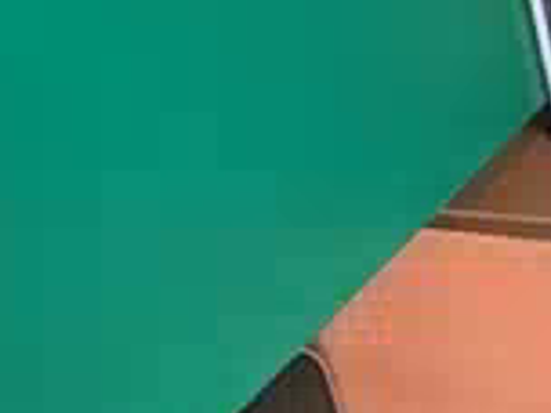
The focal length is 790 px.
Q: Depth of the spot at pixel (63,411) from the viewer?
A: About 366 mm
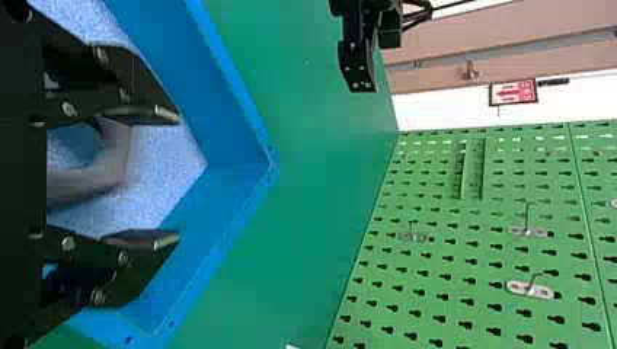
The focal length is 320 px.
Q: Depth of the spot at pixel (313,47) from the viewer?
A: About 666 mm
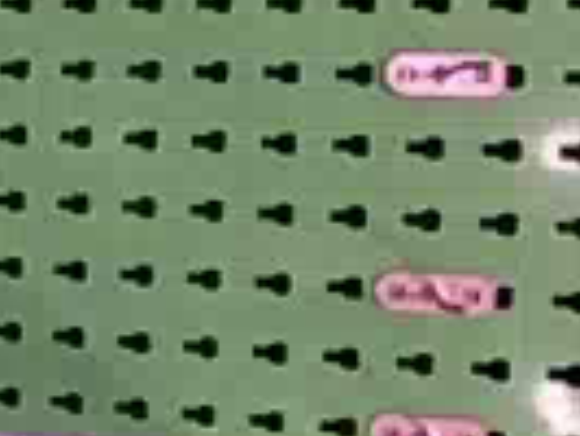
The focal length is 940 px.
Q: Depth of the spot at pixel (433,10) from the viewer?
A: About 699 mm
